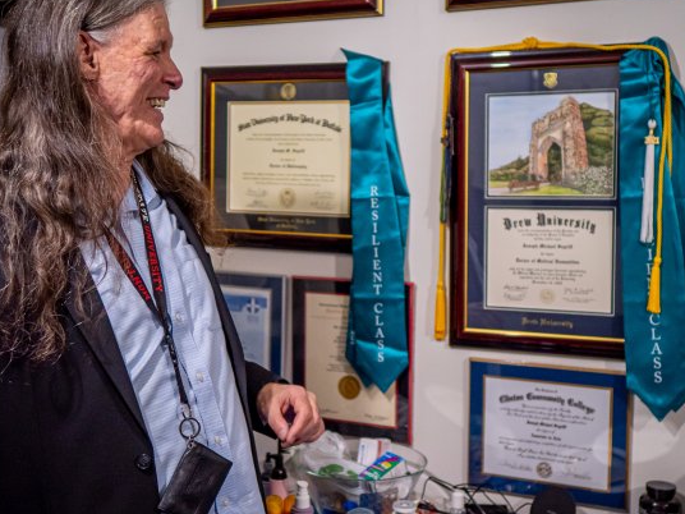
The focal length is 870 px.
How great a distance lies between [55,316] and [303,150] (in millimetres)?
1055

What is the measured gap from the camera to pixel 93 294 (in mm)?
1238

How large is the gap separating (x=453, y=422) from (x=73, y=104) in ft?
3.88

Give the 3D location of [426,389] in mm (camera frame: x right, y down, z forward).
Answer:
(199, 314, 2081)

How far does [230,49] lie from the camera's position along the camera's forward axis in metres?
2.22

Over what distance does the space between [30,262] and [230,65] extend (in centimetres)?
115

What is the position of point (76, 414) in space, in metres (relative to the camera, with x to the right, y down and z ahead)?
(-0.37, 0.22, 1.20)

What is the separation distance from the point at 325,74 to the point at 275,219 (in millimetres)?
377

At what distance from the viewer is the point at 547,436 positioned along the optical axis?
197 centimetres

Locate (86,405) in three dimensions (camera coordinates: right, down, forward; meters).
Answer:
(-0.36, 0.21, 1.21)

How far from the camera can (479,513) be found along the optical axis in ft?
6.44

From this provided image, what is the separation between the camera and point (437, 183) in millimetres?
2044

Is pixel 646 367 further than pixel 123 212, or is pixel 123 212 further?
pixel 646 367

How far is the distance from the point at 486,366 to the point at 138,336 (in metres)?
0.98

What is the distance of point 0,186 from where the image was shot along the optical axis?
1.24 m

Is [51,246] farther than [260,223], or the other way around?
[260,223]

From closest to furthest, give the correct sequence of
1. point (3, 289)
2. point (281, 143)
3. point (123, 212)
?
point (3, 289) → point (123, 212) → point (281, 143)

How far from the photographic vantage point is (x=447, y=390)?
2.06 m

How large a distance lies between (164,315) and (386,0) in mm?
1070

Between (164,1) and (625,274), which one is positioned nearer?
(164,1)

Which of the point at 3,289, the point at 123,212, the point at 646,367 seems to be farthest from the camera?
the point at 646,367

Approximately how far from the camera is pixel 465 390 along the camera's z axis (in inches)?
80.4

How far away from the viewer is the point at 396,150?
2057 millimetres
